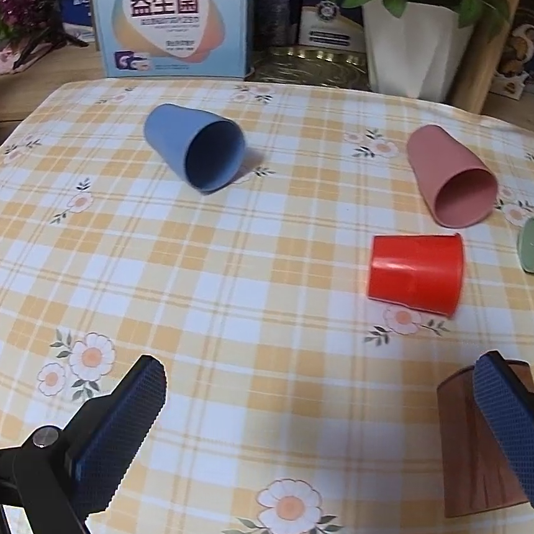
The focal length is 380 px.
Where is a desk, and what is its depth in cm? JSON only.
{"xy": [208, 269], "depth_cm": 29.5}
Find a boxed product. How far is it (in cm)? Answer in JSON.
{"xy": [174, 14], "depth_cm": 48.6}
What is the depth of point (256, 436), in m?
0.216
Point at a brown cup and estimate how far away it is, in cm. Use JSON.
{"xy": [475, 446], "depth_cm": 20.4}
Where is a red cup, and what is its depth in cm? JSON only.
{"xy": [416, 273], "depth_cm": 25.5}
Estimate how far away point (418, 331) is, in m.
0.278
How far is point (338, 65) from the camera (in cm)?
63.9
